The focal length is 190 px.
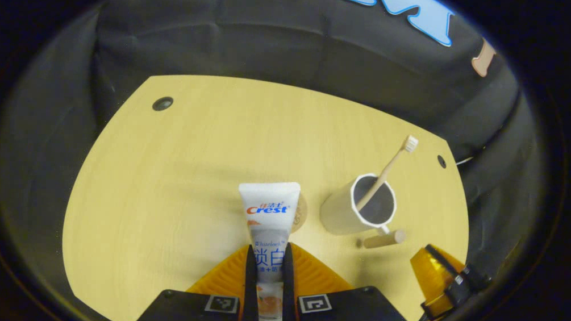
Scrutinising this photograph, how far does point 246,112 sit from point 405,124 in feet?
1.694

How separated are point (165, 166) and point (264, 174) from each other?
180 mm

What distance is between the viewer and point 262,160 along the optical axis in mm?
323

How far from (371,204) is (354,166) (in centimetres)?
12.5

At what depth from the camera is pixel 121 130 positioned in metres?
0.283

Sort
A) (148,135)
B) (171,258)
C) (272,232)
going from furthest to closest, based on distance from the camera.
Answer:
(148,135), (171,258), (272,232)

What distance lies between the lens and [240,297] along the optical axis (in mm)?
65

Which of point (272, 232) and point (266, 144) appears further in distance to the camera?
point (266, 144)

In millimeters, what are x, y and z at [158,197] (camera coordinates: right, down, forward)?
(-208, 69, 242)

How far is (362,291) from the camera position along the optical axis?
6.2cm

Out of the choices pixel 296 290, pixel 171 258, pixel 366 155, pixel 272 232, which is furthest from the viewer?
pixel 366 155

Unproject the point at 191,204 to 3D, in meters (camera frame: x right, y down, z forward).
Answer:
(-0.147, 0.079, 0.252)

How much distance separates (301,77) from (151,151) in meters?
0.439

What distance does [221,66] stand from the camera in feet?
1.439

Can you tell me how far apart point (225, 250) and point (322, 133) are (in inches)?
12.73

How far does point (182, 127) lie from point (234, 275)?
33.4 centimetres

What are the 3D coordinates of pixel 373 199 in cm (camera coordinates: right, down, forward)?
(13.8, 6.5, 25.4)

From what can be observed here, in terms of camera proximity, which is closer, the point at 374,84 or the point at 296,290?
the point at 296,290

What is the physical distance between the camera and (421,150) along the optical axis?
45.3 cm

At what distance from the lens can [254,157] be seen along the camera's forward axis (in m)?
0.323

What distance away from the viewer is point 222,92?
1.308ft

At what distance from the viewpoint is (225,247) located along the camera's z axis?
23.1 centimetres

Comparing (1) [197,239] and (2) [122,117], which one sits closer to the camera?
(1) [197,239]
